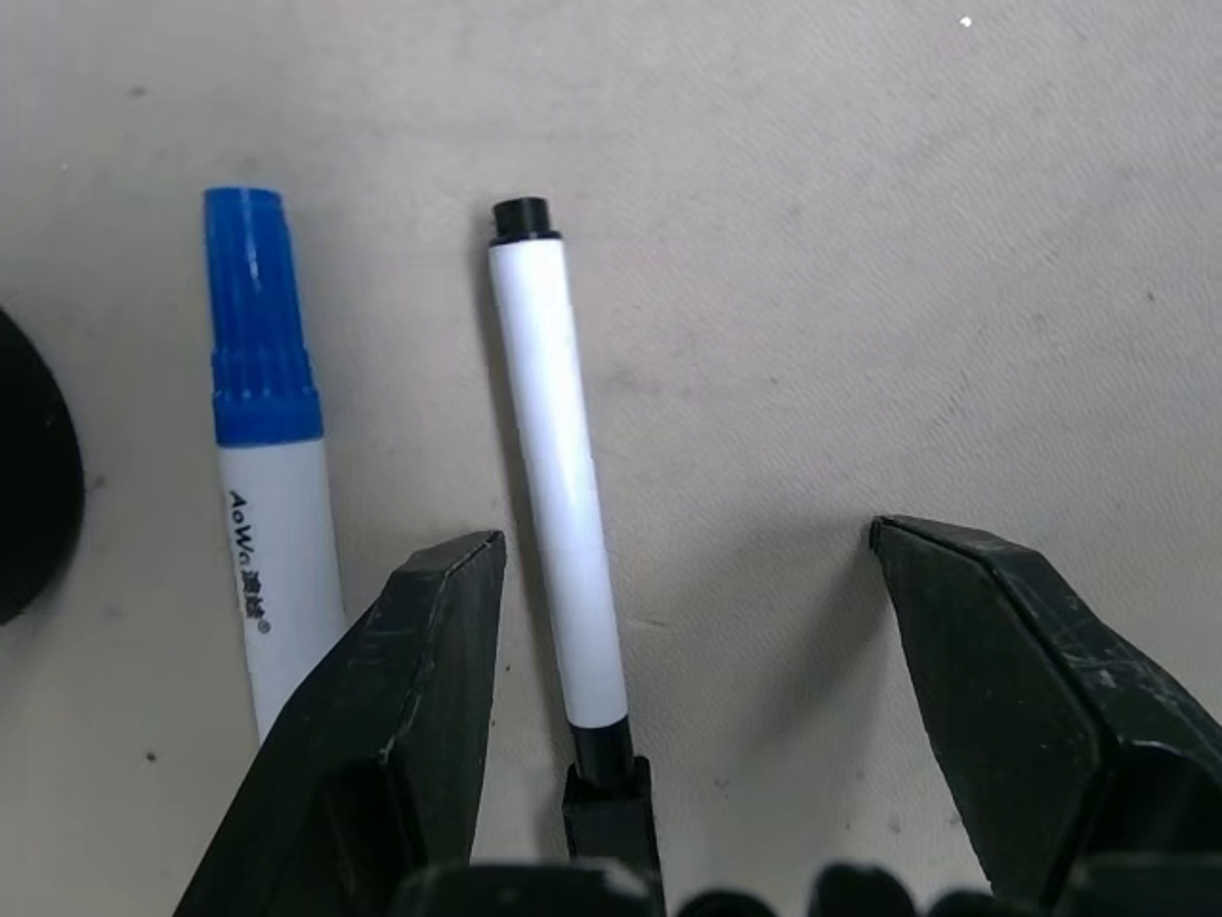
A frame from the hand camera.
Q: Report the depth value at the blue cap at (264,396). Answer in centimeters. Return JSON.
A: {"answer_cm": 9.1}
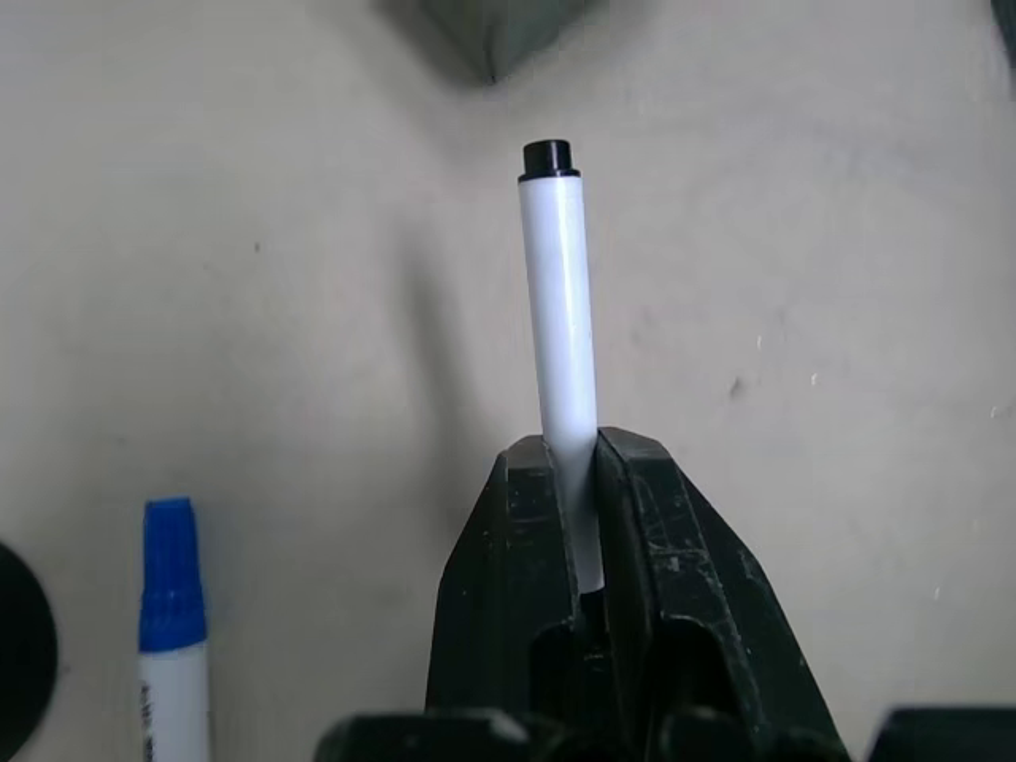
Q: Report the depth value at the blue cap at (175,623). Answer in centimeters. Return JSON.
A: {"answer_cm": 12.8}
